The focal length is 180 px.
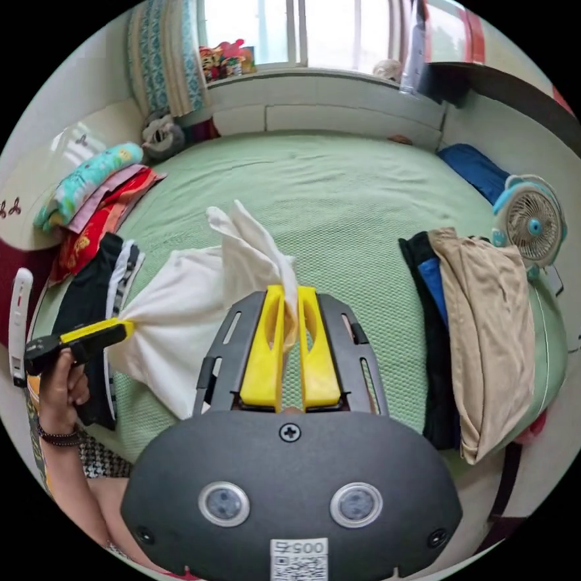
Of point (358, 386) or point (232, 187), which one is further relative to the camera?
point (232, 187)

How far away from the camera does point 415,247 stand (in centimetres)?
28.2

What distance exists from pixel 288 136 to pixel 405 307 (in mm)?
1164

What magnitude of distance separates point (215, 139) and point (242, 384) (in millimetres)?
1496

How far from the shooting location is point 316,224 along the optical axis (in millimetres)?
393

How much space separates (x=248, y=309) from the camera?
0.094m

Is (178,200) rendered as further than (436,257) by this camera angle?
Yes

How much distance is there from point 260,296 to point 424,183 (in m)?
0.814

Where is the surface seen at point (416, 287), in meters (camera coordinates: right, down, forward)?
(0.231, -0.006, 0.290)

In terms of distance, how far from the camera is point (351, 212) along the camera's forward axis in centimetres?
41.1

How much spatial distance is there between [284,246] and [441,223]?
450 millimetres

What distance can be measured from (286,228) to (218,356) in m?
0.359

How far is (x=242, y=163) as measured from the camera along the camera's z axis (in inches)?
25.68

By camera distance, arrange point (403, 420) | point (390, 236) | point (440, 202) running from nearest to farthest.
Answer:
1. point (403, 420)
2. point (390, 236)
3. point (440, 202)

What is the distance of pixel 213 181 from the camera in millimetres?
570

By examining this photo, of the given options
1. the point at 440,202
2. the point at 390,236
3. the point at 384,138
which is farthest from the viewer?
the point at 384,138

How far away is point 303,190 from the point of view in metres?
0.487

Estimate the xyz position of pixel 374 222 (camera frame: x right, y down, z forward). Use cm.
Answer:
(19.8, -16.2, 39.3)

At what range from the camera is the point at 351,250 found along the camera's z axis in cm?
35.3

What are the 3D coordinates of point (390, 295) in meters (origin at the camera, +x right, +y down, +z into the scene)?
(0.174, 0.008, 0.291)

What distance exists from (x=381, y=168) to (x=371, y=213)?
39.5 centimetres

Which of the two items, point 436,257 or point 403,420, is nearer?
point 403,420

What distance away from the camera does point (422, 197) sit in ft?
1.553
